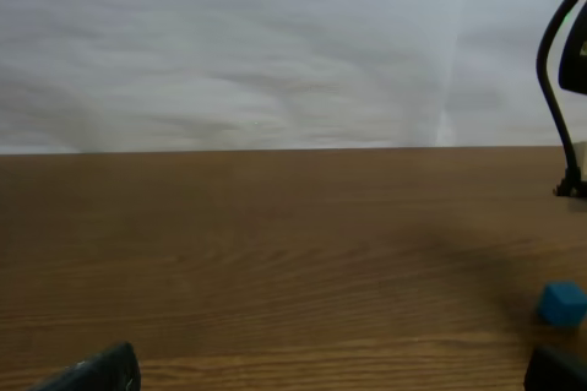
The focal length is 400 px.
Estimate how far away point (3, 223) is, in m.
0.425
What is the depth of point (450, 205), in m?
0.490
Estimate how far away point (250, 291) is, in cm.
35.1
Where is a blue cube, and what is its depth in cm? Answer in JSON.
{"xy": [564, 307], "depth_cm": 31.5}
